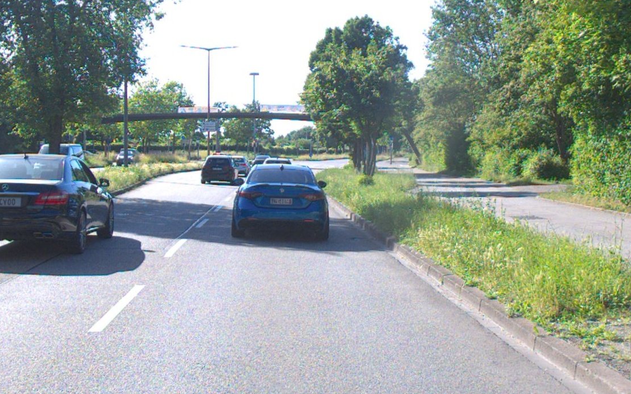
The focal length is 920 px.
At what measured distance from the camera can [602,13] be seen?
770 inches

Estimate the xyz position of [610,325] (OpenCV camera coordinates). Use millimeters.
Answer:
(2581, 1069, 8191)

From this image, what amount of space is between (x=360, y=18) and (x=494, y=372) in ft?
230

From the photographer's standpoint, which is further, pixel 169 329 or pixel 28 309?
pixel 28 309

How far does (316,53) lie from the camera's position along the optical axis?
7601cm

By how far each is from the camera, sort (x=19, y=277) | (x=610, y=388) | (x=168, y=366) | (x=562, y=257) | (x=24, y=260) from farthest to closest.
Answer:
(x=24, y=260) > (x=19, y=277) > (x=562, y=257) > (x=168, y=366) > (x=610, y=388)

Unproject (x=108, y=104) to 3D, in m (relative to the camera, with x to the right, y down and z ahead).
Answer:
(-6.95, -2.96, 30.58)

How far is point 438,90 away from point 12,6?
4664cm

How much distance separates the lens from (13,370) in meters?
6.69

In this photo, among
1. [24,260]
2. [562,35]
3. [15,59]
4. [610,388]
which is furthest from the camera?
[15,59]

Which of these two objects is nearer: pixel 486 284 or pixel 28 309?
pixel 28 309

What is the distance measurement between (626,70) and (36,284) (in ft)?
45.8

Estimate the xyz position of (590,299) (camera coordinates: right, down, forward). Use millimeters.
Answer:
(2627, 933, 8950)

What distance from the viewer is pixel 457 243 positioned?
43.3ft

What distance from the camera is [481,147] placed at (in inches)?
2338

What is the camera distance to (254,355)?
7390mm

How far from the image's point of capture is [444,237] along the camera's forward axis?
45.5 ft

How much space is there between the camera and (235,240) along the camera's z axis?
17.2 meters

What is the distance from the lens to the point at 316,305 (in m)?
9.91

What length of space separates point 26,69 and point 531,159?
29.1 m

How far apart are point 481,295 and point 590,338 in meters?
2.52

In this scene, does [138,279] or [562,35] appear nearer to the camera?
[138,279]

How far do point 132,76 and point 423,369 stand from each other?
26.5 m
